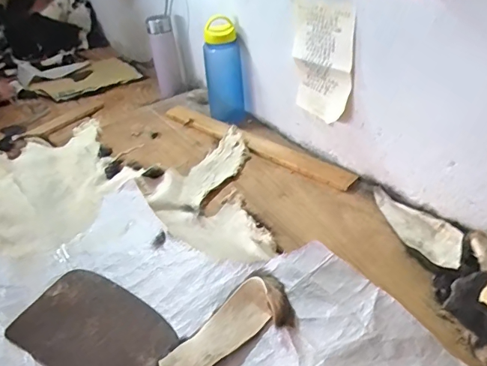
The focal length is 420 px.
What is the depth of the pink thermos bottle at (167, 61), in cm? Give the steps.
Opposite edges: (157, 14), (174, 95)
Physical size ≈ 23.5 cm
Apparent size = √((174 - 157)² + (95 - 14)²) = 83 px
Depth = focal length · physical size / apparent size = 420 · 23.5 / 83 = 118.9 cm
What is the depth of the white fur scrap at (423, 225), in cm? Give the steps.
Opposite edges: (376, 203), (462, 248)
Physical size ≈ 14.6 cm
Apparent size = √((462 - 376)² + (248 - 203)²) = 97 px
Depth = focal length · physical size / apparent size = 420 · 14.6 / 97 = 63.2 cm
